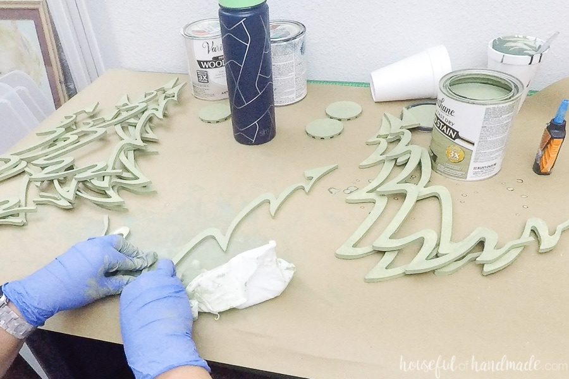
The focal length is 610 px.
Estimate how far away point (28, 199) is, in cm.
80.1
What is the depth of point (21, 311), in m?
0.66
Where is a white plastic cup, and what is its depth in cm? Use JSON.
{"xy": [411, 76], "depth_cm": 91.3}
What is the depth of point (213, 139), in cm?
89.8
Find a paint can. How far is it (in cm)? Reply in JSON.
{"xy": [473, 122], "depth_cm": 71.6}
